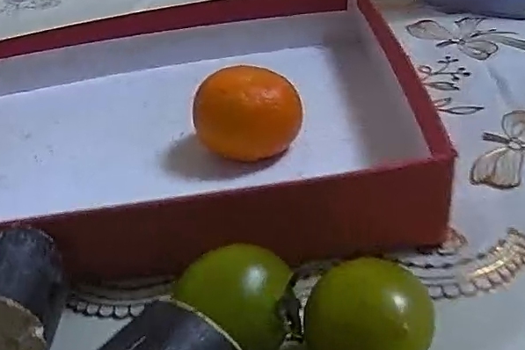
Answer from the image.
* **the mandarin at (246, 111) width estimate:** 0.044 meters
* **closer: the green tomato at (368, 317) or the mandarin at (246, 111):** the green tomato
